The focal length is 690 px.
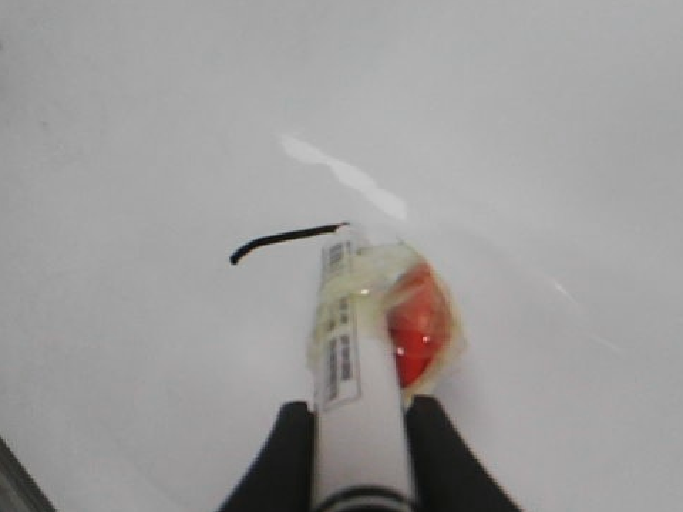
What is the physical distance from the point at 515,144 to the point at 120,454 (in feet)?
0.571

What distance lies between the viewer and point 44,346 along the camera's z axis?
27.6cm

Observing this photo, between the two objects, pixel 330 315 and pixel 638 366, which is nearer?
pixel 330 315

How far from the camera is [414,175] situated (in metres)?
0.196

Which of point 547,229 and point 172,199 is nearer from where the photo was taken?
point 547,229

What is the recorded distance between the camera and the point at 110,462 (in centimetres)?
25.4

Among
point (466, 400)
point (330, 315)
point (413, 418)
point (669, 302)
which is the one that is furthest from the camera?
point (466, 400)

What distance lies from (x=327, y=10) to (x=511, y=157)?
0.250 ft

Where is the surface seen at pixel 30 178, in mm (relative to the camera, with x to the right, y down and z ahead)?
(-124, -31, 286)

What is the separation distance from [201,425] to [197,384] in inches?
0.53

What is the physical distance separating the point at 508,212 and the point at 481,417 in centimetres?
5.4

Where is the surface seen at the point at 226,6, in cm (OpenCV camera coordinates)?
(-3.8, -8.3, 23.6)

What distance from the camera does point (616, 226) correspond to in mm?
166

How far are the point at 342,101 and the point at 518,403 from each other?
0.101 m

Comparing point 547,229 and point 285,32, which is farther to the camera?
point 285,32

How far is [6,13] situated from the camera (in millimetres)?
302

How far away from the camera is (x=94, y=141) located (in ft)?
0.879

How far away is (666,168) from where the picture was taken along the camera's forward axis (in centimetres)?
16.1

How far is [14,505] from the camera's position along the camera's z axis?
0.274m

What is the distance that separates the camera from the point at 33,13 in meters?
0.292

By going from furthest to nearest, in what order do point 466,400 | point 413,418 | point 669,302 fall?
point 466,400 > point 669,302 > point 413,418

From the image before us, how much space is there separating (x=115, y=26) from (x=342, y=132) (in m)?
0.111

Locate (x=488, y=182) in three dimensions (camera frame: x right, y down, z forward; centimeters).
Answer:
(3.9, -1.9, 18.4)
